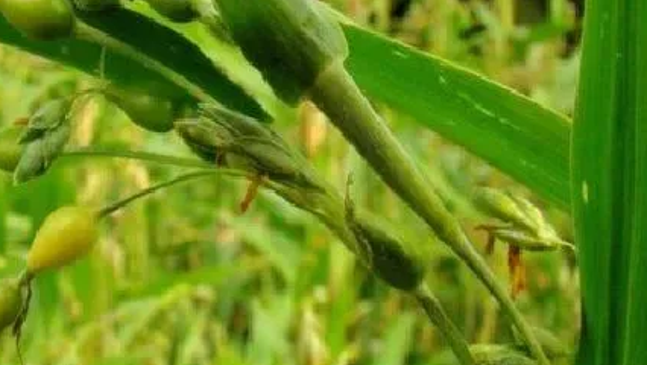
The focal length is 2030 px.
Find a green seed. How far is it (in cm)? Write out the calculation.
Pixel: (386, 250)
Edges: (347, 198), (418, 286)
Span in pixels = √((418 - 347)² + (286 - 198)²) = 113 px
True span ≈ 1.2 cm
Distance from the camera = focal length × true span / span in pixels = 2030 × 1.2 / 113 = 21.6 cm
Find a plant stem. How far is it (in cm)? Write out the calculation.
Pixel: (167, 184)
Edges: (97, 210), (248, 172)
Span in pixels = √((248 - 97)² + (210 - 172)²) = 156 px
True span ≈ 1.7 cm
Distance from the camera = focal length × true span / span in pixels = 2030 × 1.7 / 156 = 22.1 cm
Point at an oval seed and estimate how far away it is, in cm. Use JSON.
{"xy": [63, 239], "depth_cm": 21.7}
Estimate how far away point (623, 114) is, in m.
0.212
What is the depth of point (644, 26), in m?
0.207
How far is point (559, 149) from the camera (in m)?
0.242
